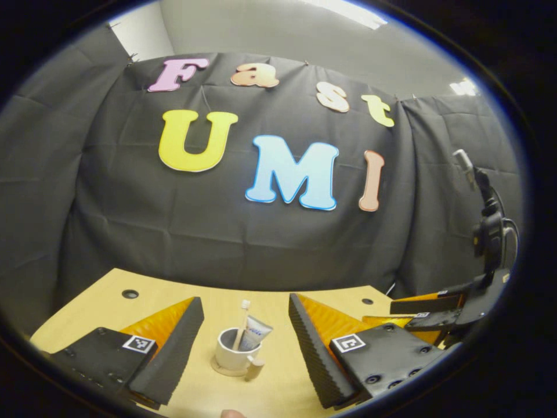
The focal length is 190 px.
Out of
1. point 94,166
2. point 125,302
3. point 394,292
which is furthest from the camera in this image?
point 394,292

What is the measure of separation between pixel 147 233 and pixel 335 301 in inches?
34.67

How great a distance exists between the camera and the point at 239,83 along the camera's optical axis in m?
0.741

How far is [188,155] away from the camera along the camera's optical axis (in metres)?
0.702

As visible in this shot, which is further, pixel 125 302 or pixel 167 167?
pixel 167 167

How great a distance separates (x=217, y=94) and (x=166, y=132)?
0.336 meters

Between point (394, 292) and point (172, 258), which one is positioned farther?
point (394, 292)

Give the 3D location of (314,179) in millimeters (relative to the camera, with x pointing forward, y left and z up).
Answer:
(844, -171, 154)

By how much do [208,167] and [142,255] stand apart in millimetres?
555

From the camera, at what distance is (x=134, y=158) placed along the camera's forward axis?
2.070ft

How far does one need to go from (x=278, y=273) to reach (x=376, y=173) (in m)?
0.794

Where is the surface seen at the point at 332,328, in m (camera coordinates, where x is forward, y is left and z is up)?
(0.087, -0.037, -0.081)

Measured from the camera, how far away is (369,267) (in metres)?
0.956

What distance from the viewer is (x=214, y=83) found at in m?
0.707

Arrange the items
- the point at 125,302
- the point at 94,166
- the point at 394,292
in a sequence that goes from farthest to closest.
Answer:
the point at 394,292 → the point at 94,166 → the point at 125,302

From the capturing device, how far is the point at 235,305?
1.817 feet

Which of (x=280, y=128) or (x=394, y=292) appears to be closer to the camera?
(x=280, y=128)

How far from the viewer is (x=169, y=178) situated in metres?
0.683

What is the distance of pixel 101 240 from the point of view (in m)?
0.588

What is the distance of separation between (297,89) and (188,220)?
95.4 cm

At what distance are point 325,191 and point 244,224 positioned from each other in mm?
416

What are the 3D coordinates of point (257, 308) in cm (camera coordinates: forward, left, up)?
(56.4, 5.9, -39.7)

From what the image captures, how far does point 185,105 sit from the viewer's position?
68.1 centimetres
